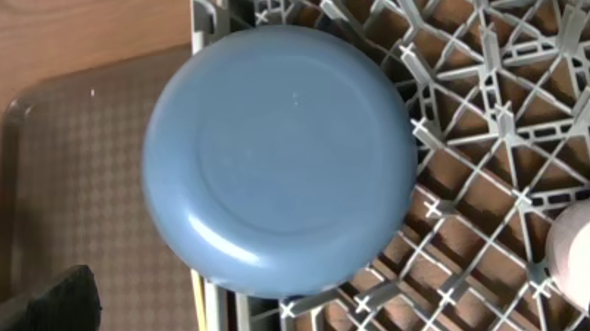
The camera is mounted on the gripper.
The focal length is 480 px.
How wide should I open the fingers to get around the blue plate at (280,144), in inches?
7.1 inches
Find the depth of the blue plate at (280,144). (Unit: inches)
12.1 inches
